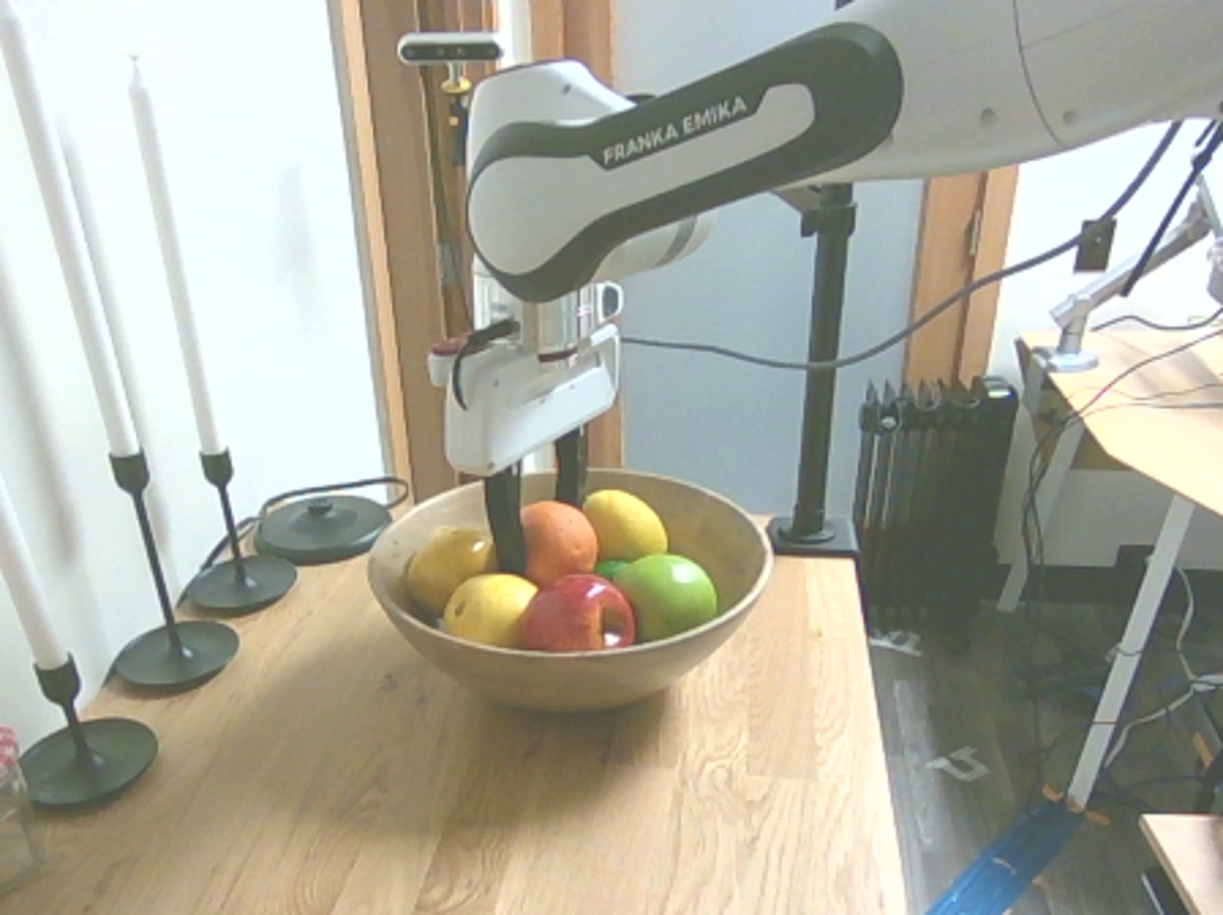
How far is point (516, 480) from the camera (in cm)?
78.7
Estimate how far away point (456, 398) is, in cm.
72.4
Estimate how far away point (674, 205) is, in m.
0.56
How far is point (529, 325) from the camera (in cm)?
74.2
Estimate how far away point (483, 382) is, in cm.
71.8
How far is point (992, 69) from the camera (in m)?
0.48
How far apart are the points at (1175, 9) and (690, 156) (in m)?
0.21
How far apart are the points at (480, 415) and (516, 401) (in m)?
0.04
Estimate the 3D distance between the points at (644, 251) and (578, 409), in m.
0.20
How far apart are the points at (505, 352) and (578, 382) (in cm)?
9.4
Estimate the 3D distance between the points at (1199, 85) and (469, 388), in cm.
41.8
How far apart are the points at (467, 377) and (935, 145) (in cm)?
31.5
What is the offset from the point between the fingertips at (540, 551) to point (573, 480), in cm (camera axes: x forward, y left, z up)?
0.5, -2.6, 5.7
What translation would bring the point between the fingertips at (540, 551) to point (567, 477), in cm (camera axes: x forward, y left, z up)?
0.6, -2.2, 6.0
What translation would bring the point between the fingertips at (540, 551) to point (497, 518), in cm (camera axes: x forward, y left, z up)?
-6.0, 3.5, 2.1
